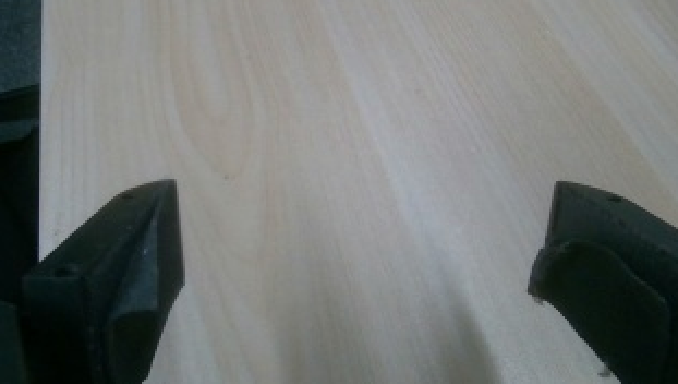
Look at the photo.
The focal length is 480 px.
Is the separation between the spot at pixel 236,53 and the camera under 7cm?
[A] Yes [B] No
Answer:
B
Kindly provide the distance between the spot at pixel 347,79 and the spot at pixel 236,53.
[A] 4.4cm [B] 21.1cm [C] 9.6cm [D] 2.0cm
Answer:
A
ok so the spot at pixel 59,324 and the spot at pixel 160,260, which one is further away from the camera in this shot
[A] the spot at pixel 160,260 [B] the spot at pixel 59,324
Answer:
A
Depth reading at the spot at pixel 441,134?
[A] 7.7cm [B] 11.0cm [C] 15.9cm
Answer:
C
